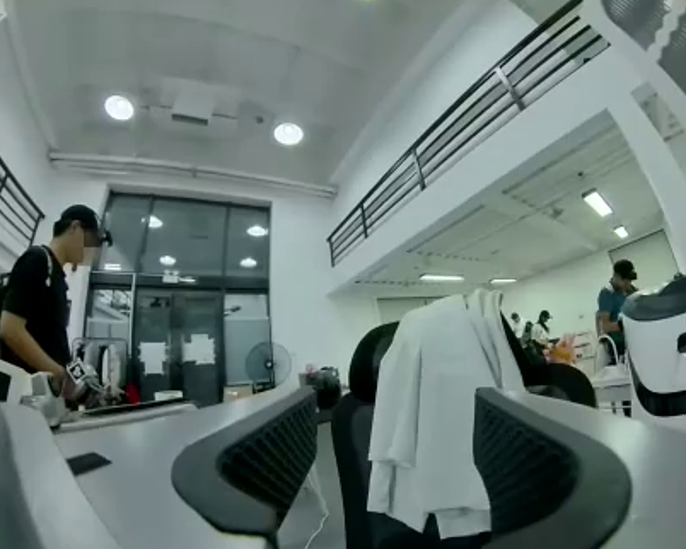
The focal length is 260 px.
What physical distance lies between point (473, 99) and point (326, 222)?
3.924 meters

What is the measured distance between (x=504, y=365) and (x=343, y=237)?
193.88 inches

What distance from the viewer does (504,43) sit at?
1928 mm

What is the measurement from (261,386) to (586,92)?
5.559 meters

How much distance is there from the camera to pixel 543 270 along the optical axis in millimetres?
4778

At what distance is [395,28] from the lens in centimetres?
289.3

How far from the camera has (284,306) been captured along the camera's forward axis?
490.4 cm

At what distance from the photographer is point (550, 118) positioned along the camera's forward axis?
1.453 meters

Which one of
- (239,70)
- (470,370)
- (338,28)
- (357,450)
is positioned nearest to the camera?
(470,370)

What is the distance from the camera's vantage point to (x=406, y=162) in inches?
135.84

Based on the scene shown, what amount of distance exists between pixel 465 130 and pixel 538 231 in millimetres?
2257

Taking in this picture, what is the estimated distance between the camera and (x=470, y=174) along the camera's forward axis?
2.244 meters

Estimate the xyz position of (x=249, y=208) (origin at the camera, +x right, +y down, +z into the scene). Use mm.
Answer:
(-1963, -1344, 5295)

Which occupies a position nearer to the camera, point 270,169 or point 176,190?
point 176,190

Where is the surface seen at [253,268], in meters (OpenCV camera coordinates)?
(-1.737, -0.108, 5.013)

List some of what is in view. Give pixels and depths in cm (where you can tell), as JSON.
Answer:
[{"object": "chair", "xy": [357, 502], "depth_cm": 45.1}, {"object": "person", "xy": [41, 297]}]

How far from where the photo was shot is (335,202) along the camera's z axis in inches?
225.84

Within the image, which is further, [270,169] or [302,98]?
[270,169]
